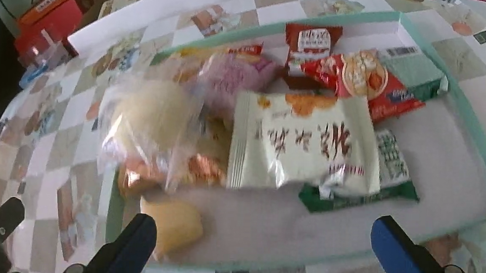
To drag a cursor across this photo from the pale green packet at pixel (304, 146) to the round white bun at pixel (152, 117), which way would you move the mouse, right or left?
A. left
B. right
A. left

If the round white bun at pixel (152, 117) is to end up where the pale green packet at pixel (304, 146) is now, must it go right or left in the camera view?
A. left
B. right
B. right

